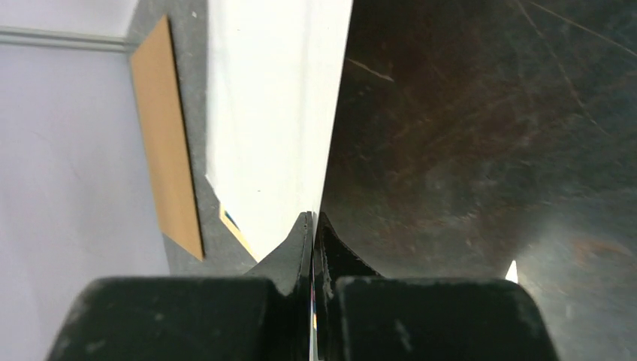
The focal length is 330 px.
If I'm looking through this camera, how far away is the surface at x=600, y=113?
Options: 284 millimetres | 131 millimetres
131 millimetres
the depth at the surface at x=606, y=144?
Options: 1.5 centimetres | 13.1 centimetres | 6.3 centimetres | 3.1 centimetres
13.1 centimetres
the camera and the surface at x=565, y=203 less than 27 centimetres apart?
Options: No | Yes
Yes
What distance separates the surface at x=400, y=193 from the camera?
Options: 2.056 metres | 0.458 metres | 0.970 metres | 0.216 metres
0.216 metres
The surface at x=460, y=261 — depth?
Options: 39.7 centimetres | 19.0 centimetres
19.0 centimetres
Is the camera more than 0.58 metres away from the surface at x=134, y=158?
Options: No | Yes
Yes
